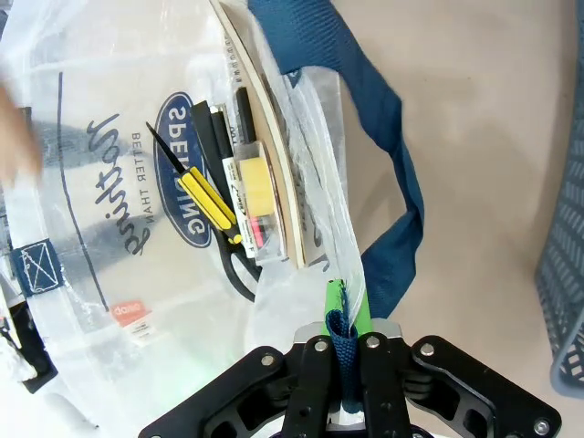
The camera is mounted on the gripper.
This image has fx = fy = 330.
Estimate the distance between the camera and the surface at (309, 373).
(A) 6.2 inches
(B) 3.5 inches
(B) 3.5 inches
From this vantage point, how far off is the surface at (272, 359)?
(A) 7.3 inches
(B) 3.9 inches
(B) 3.9 inches
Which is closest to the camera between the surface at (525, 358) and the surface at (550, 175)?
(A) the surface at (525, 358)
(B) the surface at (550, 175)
(B) the surface at (550, 175)
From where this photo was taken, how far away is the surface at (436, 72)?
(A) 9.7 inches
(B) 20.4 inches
(A) 9.7 inches
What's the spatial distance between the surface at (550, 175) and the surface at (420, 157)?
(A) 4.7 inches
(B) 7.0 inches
(A) 4.7 inches
